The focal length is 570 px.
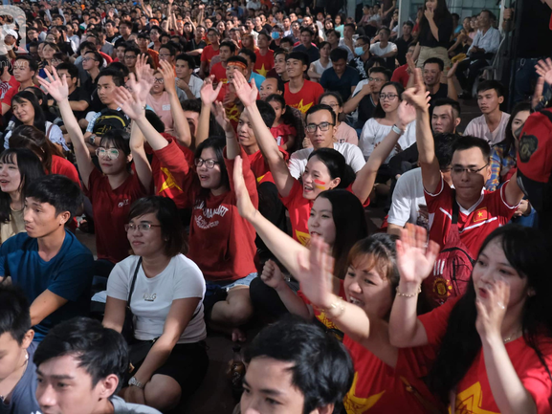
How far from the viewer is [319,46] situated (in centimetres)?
962

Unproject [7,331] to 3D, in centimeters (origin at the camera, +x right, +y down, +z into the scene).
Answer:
(-86, 40, 184)

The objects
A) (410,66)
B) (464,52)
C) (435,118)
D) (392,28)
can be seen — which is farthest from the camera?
(392,28)

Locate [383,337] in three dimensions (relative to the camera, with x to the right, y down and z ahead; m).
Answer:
(0.32, 0.39, 1.68)

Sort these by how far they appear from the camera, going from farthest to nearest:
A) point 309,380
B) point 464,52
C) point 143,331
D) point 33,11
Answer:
point 33,11 > point 464,52 > point 143,331 > point 309,380

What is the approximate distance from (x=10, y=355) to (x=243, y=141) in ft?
6.96

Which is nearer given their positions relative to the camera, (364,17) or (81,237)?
(81,237)

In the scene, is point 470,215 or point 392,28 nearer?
point 470,215

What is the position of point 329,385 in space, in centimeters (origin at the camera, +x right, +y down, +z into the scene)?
(13, 45, 142)

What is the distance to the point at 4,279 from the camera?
2645mm

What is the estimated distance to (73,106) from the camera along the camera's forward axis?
6035 mm

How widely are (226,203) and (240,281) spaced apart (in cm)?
43

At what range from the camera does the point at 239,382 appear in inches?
95.1

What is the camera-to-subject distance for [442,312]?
1692 mm

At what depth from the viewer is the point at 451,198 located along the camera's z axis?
2.71m

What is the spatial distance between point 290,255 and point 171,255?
3.34 ft

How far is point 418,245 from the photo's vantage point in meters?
1.51

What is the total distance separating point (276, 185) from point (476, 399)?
187cm

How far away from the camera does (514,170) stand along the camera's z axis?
3188 mm

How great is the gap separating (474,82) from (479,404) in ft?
24.2

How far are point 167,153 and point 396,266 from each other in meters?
1.78

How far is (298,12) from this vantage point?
14756 millimetres

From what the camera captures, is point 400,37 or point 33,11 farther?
point 33,11
